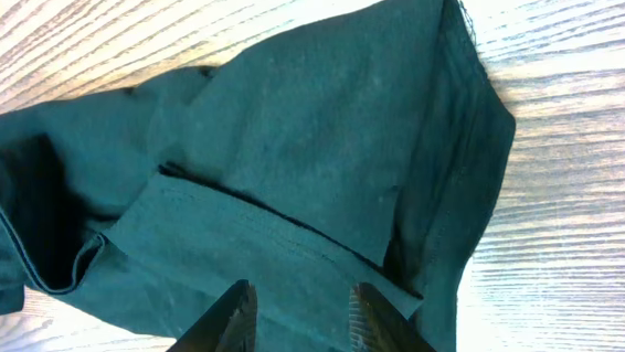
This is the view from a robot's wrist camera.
**Question:** Do you think point [218, 43] or point [436, 33] is closer to the camera?
**Answer:** Going with point [436, 33].

**Question:** Estimate the real-world distance between point [505, 65] and point [93, 107]. [cm]
**Answer:** They're about 23.9 cm apart.

**Question:** What's the distance from my viewpoint to point [30, 12], in cm?
**Answer:** 24.0 cm or so.

**Question:** What's the 3D distance point [30, 12] to point [158, 326], in cm?
**Answer:** About 24.7 cm, straight-line.

**Question:** Less than 30 cm between the lens and point [505, 65]?
**Answer:** yes

**Question:** How far away does point [122, 103] sit from the point where this was shot, in cm?
**Answer:** The depth is 21.9 cm.

**Question:** Less than 10 cm from the camera: is that where point [158, 326] is?
**Answer:** no

